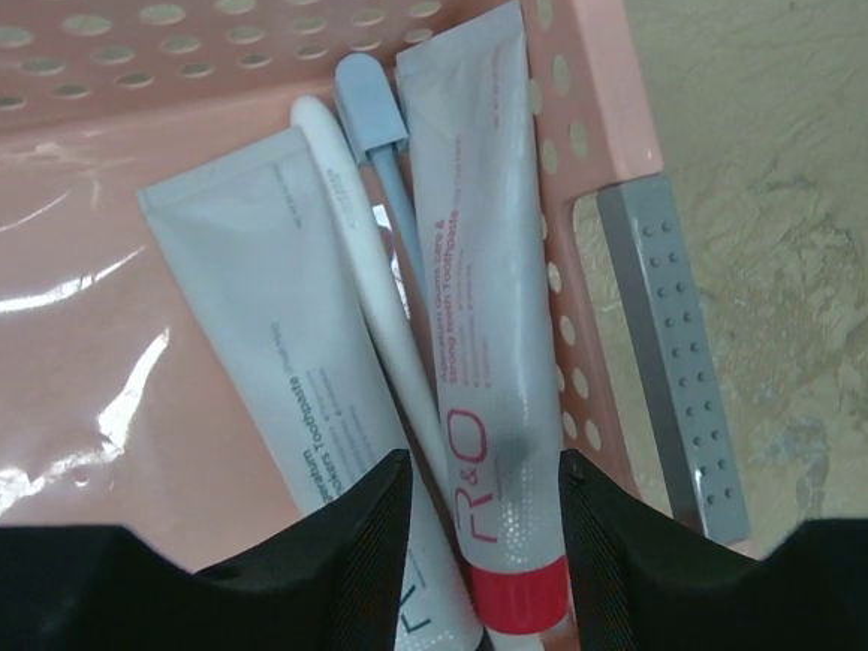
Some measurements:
to reach the pink basket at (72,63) do the jaws go right? Answer yes or no. No
After going 3.7 centimetres forward, am I still short of the pink basket? Answer yes or no. Yes
